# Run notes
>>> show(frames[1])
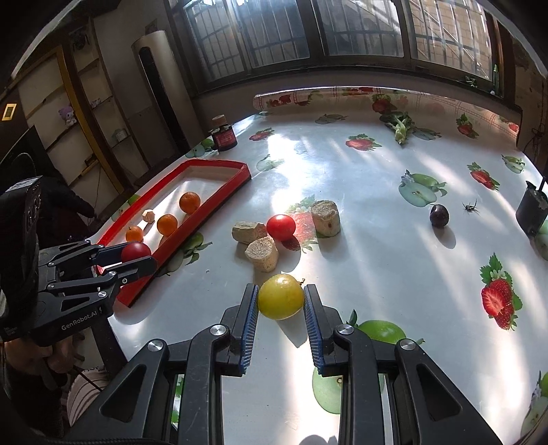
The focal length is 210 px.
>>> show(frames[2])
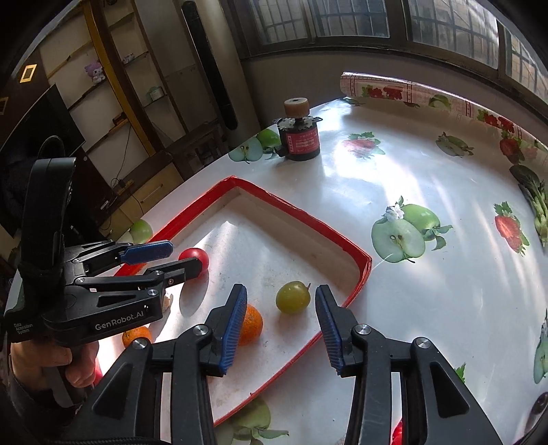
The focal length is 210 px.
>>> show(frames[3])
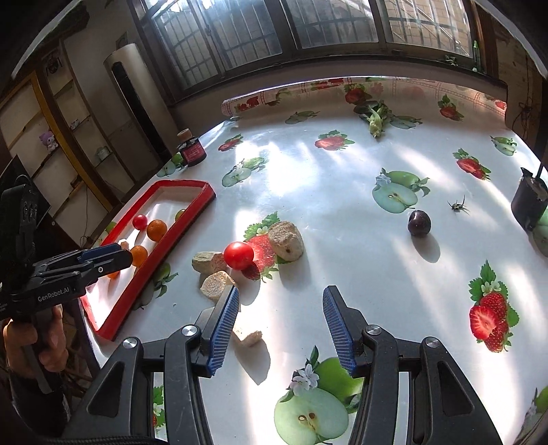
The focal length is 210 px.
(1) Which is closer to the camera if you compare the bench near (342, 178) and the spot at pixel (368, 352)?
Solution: the spot at pixel (368, 352)
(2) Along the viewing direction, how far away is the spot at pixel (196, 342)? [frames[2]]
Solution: about 7cm
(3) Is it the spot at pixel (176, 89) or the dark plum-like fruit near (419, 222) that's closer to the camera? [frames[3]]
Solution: the dark plum-like fruit near (419, 222)
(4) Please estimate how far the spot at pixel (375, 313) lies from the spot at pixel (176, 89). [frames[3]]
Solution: about 244cm
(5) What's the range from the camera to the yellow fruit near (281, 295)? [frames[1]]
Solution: about 11cm
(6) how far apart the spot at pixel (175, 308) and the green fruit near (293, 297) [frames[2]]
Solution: about 13cm
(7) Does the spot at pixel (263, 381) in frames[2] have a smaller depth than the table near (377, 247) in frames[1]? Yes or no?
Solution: yes
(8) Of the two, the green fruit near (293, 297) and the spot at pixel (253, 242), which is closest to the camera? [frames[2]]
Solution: the green fruit near (293, 297)
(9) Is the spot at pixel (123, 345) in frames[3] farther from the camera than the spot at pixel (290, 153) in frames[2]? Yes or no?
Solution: no
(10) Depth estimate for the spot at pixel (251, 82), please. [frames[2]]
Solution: about 161cm
